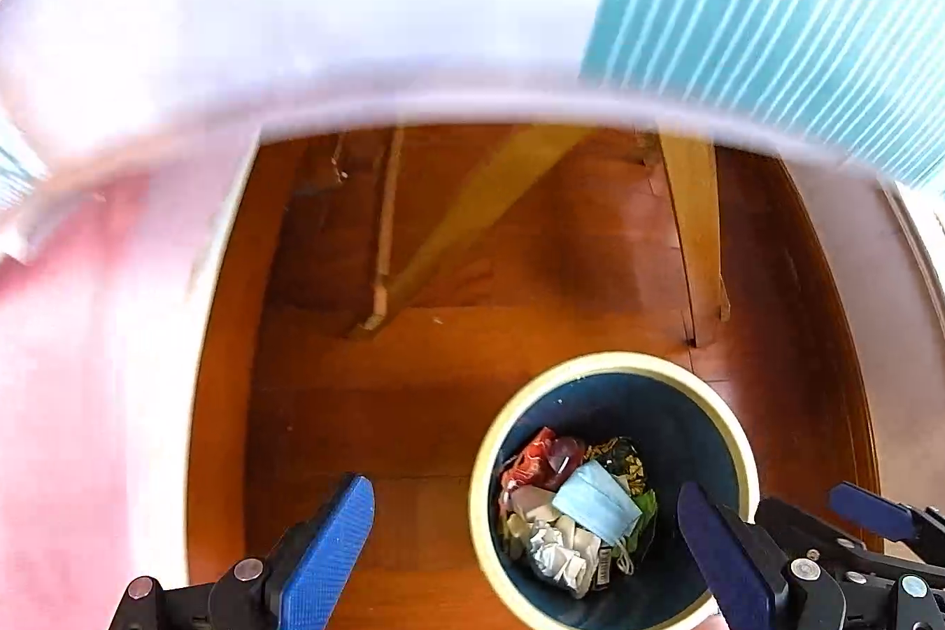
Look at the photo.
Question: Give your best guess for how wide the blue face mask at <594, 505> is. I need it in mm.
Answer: It measures about 62 mm.

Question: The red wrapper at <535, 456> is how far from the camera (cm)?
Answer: I'd estimate 46.3 cm.

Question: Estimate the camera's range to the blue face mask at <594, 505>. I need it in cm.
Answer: About 44.8 cm.

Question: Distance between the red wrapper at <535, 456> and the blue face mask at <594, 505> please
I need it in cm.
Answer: I'd say 8.4 cm.

